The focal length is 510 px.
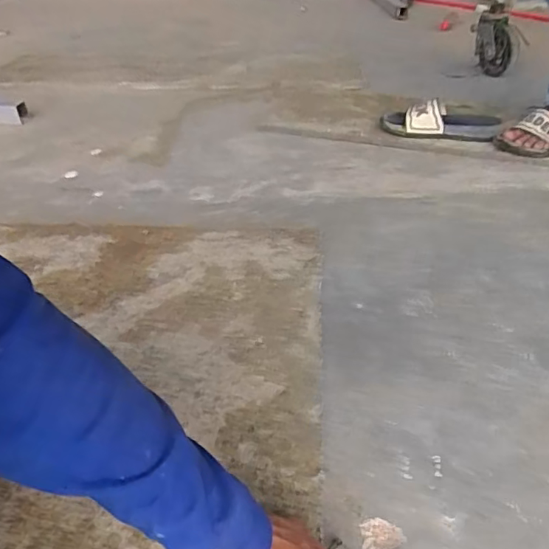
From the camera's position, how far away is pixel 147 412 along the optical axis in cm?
34.0

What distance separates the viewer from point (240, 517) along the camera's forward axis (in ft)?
1.143

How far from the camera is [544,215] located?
942 mm

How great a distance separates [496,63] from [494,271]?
3.249 ft

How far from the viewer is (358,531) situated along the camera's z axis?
1.618 ft

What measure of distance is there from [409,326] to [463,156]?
1.869ft

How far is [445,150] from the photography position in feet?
3.823

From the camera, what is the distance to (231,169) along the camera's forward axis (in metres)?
1.178

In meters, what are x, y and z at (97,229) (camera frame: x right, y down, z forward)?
(-0.321, -0.082, 0.955)

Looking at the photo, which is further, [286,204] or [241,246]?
[286,204]

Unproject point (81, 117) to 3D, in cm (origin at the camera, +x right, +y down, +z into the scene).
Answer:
(-51.4, -41.8, 141.7)

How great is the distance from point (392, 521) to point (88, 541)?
29.5 centimetres

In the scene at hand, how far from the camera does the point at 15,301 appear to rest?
0.994ft

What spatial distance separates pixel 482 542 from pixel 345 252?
51.2cm

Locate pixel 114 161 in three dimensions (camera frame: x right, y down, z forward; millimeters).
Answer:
(-368, -258, 1211)

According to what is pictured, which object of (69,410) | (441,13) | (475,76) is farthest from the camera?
(441,13)

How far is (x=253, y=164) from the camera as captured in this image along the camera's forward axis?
1.197m

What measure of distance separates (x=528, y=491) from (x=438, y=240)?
1.577 feet

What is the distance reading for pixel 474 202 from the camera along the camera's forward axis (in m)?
1.000

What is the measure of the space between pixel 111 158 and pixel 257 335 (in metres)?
0.730

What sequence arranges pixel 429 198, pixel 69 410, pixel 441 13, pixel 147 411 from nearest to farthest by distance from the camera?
pixel 69 410
pixel 147 411
pixel 429 198
pixel 441 13

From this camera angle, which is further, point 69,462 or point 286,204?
point 286,204

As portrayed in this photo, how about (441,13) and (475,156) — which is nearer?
(475,156)
